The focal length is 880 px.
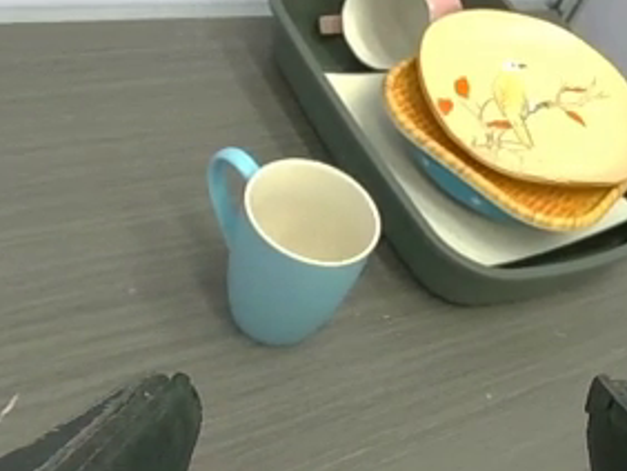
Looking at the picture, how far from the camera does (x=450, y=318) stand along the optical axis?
63.0 centimetres

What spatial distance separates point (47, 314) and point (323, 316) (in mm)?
166

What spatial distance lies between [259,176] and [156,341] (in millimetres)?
124

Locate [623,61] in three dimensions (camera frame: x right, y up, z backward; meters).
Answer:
(0.349, 0.196, -0.964)

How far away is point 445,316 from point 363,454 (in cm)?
13.8

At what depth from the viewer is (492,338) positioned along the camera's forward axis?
62.9cm

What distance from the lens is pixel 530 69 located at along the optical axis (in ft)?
2.399

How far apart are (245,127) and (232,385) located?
0.236 m

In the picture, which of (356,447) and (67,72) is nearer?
(356,447)

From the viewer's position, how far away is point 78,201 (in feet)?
1.991

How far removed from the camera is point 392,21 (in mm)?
747

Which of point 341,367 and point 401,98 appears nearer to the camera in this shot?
point 341,367

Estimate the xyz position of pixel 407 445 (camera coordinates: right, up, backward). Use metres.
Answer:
(0.061, -0.135, -0.550)

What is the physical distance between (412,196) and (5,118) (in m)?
0.291

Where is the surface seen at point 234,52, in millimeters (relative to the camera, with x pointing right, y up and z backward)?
(-64, 153, -758)

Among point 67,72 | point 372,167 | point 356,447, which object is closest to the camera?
point 356,447

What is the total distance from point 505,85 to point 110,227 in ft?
1.093

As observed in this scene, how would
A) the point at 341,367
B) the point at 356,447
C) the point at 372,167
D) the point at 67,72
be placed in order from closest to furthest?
the point at 356,447 < the point at 341,367 < the point at 372,167 < the point at 67,72

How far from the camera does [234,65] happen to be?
0.747 m

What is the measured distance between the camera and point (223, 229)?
1.872 feet

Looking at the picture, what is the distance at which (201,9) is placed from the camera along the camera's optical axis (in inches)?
31.35

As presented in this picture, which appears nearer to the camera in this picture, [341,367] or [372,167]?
[341,367]

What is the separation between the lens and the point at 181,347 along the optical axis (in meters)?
0.552
